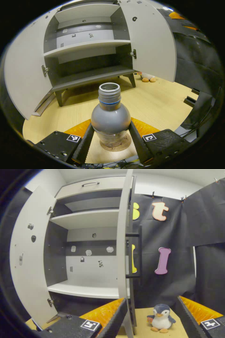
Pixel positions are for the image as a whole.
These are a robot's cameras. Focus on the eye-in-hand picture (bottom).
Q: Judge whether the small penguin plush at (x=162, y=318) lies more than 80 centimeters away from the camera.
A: No.
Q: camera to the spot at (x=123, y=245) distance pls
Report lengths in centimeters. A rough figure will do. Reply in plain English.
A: The spot at (x=123, y=245) appears at a camera distance of 19 centimeters.
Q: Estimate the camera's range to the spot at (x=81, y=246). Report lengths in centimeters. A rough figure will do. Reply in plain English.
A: Along the camera's viewing axis, the spot at (x=81, y=246) is 75 centimeters out.
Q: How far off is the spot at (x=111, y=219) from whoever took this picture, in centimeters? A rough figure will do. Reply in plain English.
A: Looking through the camera, the spot at (x=111, y=219) is about 55 centimeters away.
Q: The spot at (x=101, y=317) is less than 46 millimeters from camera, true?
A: No.
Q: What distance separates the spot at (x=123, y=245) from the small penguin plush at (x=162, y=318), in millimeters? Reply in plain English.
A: The direct distance between the spot at (x=123, y=245) and the small penguin plush at (x=162, y=318) works out to 611 millimeters.
